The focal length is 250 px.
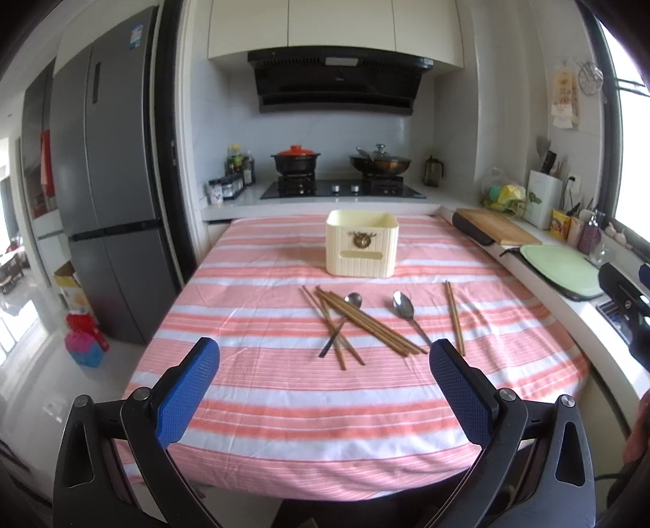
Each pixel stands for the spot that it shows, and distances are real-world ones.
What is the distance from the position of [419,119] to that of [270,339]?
155.3 centimetres

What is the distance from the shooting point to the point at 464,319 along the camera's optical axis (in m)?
0.44

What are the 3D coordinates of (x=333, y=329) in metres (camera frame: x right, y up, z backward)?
(0.018, -0.107, -0.436)

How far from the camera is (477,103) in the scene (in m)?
0.84

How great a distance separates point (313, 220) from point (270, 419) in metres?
0.76

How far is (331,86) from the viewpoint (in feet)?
3.54

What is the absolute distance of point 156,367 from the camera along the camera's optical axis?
13.08 inches

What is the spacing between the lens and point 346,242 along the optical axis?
55.2 centimetres

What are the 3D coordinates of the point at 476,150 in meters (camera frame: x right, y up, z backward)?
(0.738, 0.570, -0.947)

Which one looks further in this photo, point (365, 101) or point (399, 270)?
point (365, 101)

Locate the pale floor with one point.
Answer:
[37,366]

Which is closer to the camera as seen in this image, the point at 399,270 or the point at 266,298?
the point at 266,298

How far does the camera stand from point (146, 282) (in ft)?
3.39

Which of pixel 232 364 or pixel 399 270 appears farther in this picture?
pixel 399 270

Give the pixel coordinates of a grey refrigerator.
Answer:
[106,171]

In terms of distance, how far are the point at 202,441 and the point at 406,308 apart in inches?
16.24

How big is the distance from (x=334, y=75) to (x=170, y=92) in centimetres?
82.0

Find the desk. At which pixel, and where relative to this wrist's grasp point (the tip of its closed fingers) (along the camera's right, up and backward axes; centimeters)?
[284,390], offset (-5.3, -13.7, -19.2)

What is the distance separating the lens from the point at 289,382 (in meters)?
0.34

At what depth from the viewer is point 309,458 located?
0.759 feet
